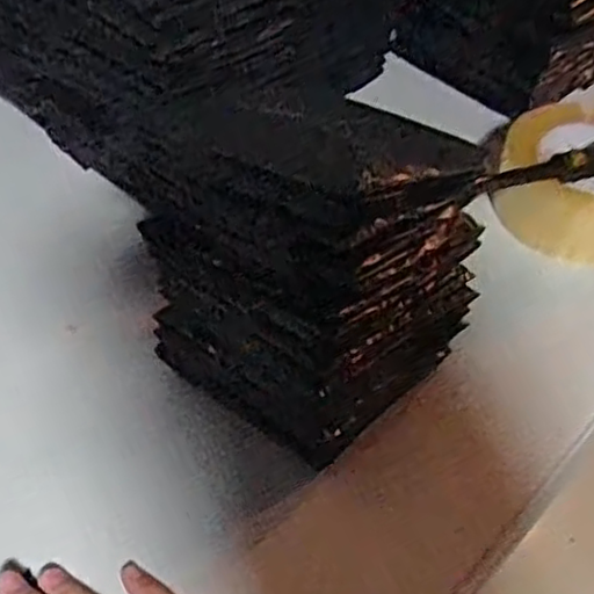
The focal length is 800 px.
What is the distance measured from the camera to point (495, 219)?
2.022 feet

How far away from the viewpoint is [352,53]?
0.65 metres

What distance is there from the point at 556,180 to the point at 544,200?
0.02 meters

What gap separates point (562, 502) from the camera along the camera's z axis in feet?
4.19

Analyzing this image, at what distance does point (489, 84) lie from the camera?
68.6cm

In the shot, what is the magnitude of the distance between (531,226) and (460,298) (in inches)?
6.16

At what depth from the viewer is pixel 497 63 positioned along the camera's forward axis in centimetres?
67.3

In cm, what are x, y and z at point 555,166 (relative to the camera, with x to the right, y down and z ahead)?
(18.2, -8.9, 57.6)

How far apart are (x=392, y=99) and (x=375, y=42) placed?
0.05 meters

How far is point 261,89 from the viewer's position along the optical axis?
57.0 centimetres

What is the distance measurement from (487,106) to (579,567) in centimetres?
90.7

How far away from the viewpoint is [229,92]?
1.811 ft

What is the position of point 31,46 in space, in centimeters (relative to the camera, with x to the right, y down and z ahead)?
(-18.3, -16.9, 59.6)

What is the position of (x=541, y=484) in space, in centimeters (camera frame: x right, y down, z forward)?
(14.6, 11.2, 46.0)

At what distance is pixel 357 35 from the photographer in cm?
64.8

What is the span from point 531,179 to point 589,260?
0.07 m

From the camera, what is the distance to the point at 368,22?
0.66m
